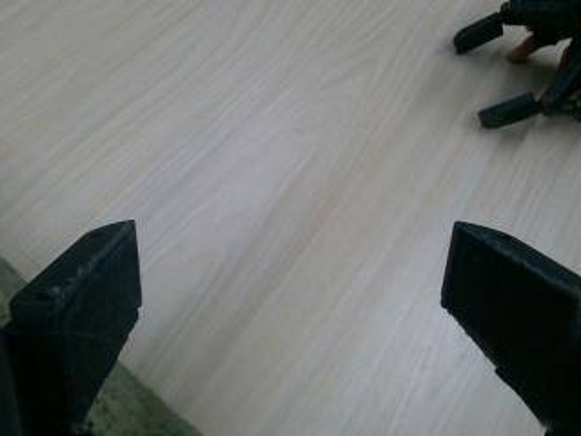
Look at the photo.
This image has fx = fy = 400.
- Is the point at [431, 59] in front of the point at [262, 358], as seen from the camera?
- no
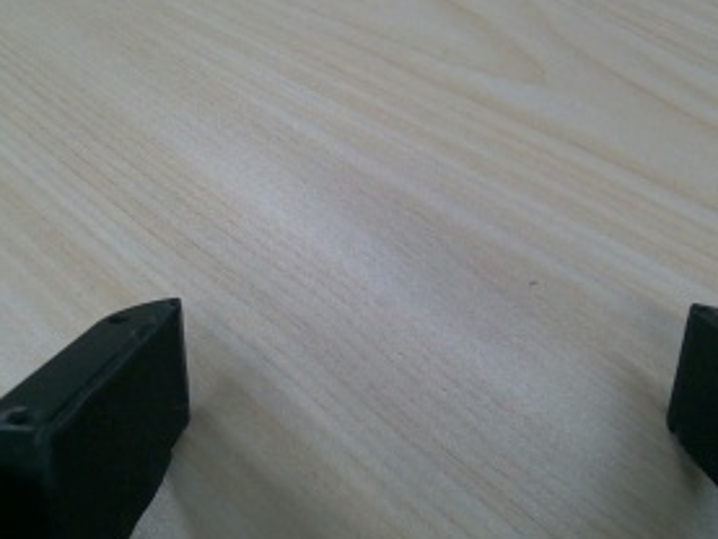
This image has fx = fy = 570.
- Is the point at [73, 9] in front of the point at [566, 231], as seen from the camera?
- no
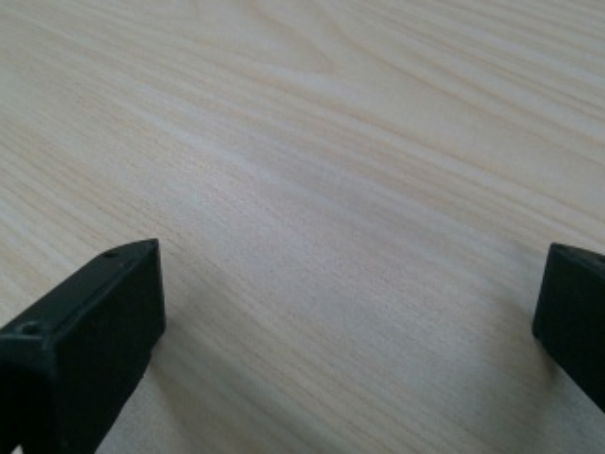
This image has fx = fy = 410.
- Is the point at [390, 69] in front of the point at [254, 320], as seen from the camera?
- no
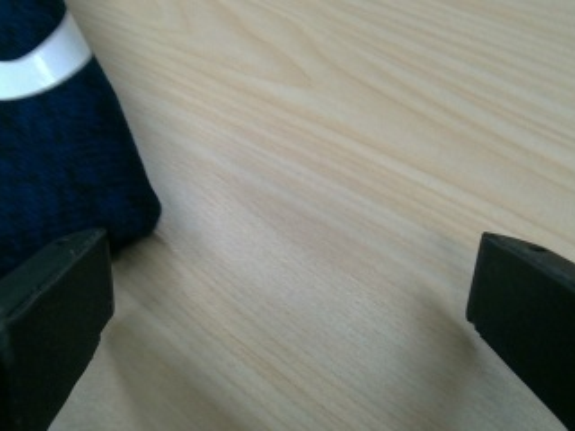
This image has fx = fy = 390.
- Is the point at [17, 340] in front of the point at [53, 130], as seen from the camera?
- yes
